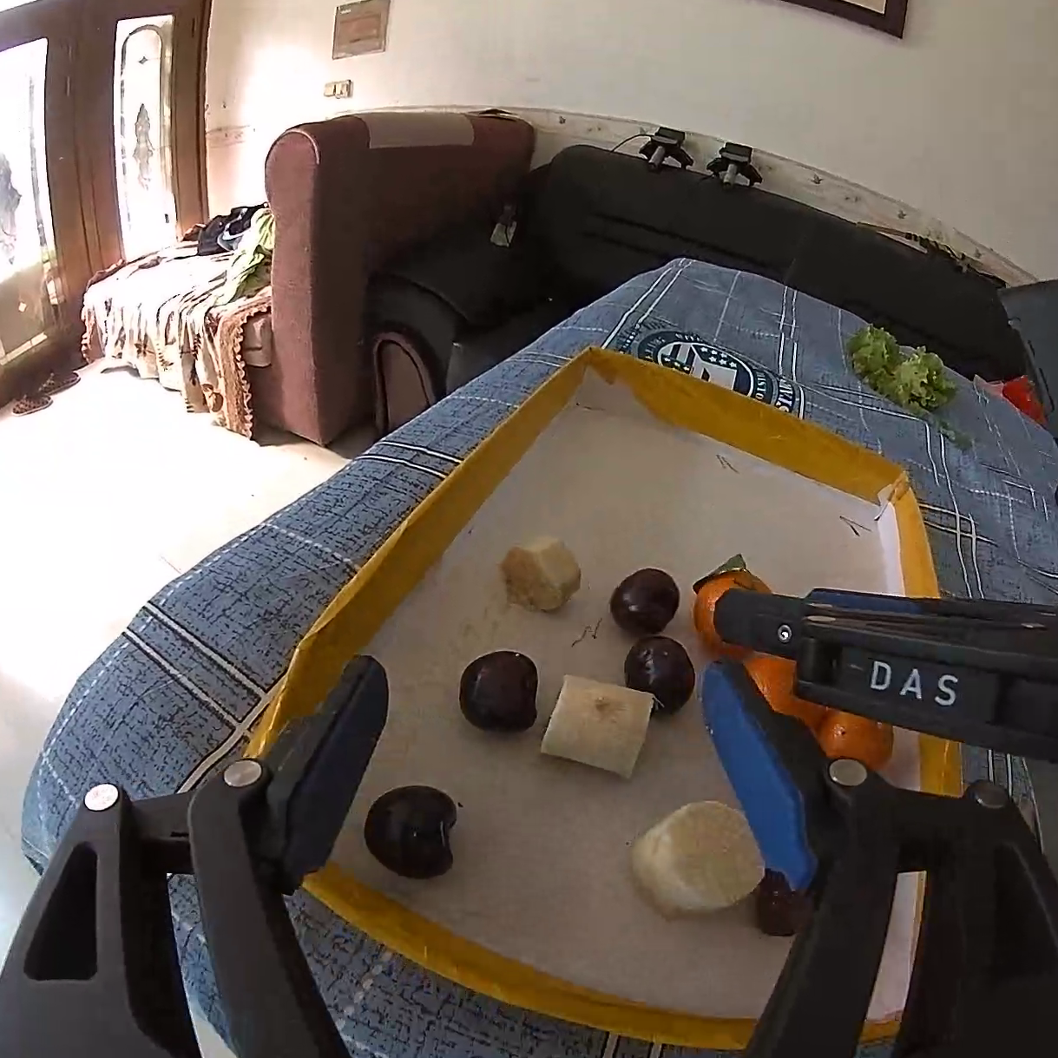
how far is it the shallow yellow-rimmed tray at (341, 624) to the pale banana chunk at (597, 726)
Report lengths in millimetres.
It comes to 87mm.
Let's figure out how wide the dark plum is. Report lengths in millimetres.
Around 26mm across.
